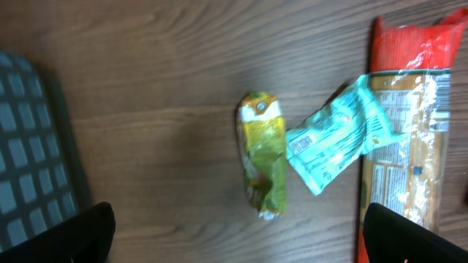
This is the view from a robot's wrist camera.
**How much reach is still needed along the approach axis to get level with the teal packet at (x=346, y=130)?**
About 6.7 inches.

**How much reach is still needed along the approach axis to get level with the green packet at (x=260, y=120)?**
About 6.2 inches.

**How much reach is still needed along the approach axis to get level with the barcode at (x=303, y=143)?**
About 6.9 inches.

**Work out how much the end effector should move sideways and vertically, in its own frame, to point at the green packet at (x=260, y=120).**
Right by 1.1 inches, down by 1.0 inches.

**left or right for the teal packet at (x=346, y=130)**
Right.

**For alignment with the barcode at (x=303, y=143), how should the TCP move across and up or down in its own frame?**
Right by 3.1 inches, down by 2.5 inches.

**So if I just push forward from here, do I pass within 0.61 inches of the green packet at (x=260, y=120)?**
No.

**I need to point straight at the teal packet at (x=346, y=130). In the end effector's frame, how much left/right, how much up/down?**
Right by 4.9 inches, down by 1.7 inches.

